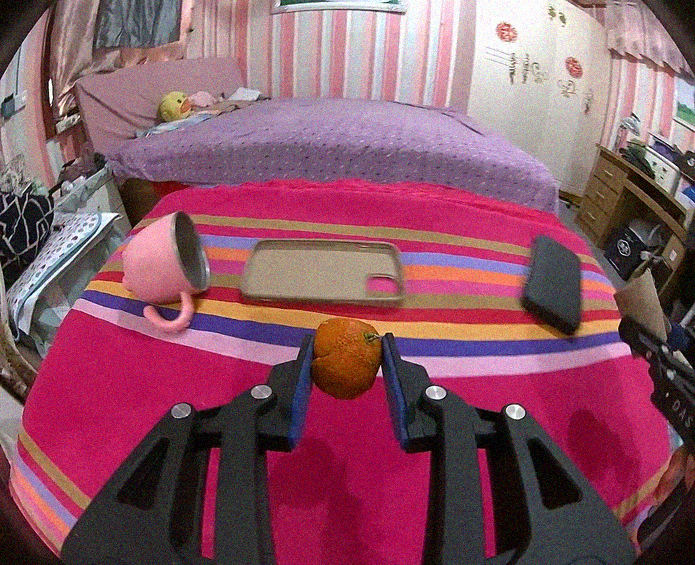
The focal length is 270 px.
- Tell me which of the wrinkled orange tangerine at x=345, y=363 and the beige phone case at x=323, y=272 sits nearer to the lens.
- The wrinkled orange tangerine.
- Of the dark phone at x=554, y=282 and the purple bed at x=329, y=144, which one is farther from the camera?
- The purple bed.
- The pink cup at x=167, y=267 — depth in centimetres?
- 17.8 centimetres.
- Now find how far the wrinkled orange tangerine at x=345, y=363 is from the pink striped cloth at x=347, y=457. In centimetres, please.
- 8.6 centimetres.
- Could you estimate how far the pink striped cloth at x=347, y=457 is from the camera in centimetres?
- 13.6 centimetres.
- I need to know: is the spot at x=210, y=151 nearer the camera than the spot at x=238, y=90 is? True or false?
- True.
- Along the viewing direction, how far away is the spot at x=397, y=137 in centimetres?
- 84.3 centimetres.
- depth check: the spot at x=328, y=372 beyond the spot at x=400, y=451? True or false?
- False.
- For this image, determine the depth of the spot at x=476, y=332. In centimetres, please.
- 20.9 centimetres.
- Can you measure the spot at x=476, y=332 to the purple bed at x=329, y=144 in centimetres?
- 80.5 centimetres.
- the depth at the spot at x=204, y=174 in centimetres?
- 90.3 centimetres.
